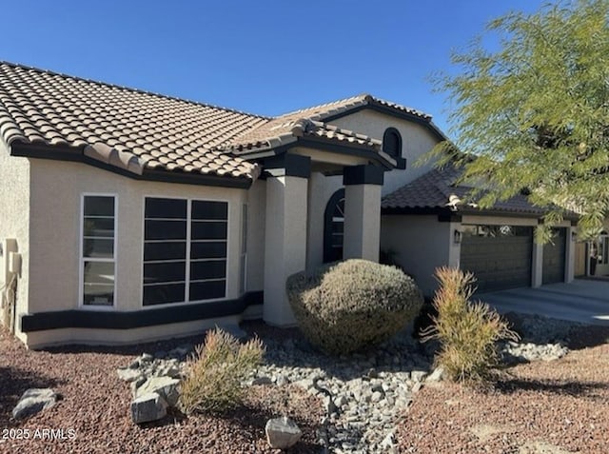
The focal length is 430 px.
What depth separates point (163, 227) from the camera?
9.97m

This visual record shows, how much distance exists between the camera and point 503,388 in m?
7.41

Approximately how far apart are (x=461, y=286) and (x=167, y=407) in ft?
17.7

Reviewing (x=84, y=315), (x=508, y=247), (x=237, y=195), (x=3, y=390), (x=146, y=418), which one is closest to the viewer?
(x=146, y=418)

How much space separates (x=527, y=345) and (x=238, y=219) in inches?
319

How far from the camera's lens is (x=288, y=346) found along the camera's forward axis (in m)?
9.89

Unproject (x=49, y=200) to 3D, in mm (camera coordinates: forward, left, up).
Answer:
(9055, 5305, 555)

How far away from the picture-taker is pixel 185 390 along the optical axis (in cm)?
566

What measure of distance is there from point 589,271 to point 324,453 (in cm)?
2612

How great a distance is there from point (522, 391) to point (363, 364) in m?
3.04

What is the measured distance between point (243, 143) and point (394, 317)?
6.08 meters

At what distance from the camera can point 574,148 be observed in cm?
880

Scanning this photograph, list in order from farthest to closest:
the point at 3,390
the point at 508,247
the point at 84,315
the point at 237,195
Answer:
the point at 508,247 > the point at 237,195 > the point at 84,315 > the point at 3,390

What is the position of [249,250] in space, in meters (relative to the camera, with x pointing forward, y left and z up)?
(11.98, 1.51, -0.66)

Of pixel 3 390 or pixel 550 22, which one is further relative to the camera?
pixel 550 22

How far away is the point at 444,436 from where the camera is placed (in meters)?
5.82

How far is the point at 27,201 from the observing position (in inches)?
355

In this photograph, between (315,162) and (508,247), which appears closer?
(315,162)

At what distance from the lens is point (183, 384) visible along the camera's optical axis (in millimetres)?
5887

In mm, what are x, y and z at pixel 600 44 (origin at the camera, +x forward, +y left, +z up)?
(8289, -5655, 3486)

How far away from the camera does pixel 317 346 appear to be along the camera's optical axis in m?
9.64

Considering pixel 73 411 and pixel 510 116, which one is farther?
pixel 510 116

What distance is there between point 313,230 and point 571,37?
8548mm
